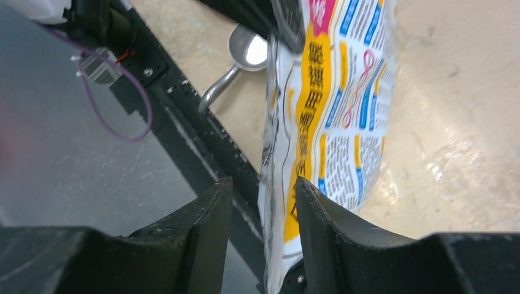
Q: hand lined up w/ the pet food bag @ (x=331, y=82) to within 2 centimetres? True or false?
A: false
